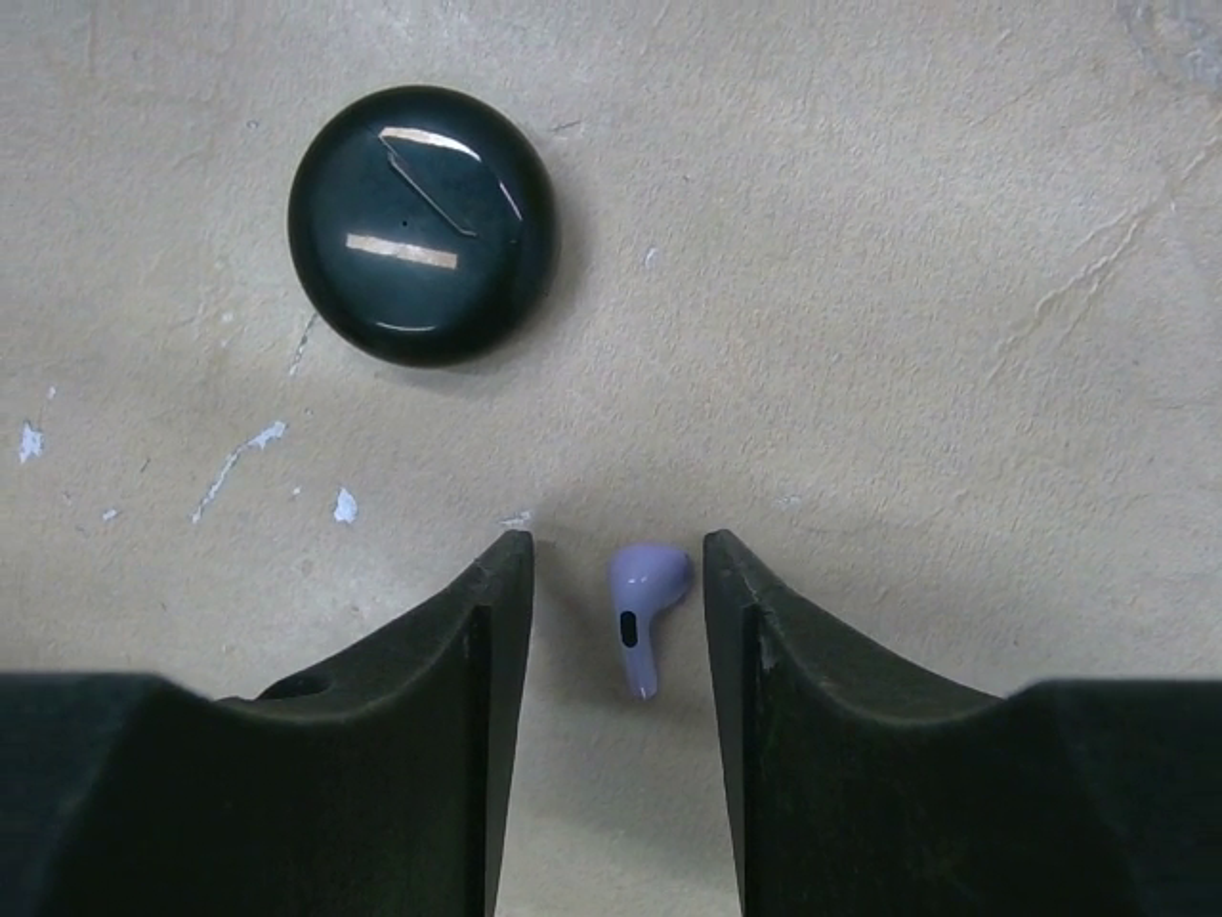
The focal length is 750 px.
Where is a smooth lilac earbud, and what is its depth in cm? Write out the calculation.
Location: (648, 616)
Endpoints: (630, 691), (655, 544)
Apparent size = sqrt((655 - 630)^2 + (691 - 544)^2) = 149 px
Real size ≈ 3.2 cm
Depth = focal length * real size / apparent size = 750 * 3.2 / 149 = 16.1 cm
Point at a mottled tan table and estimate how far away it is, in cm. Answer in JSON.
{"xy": [917, 287], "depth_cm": 14.3}
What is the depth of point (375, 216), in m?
0.128
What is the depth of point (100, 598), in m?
0.165
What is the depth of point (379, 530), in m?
0.158
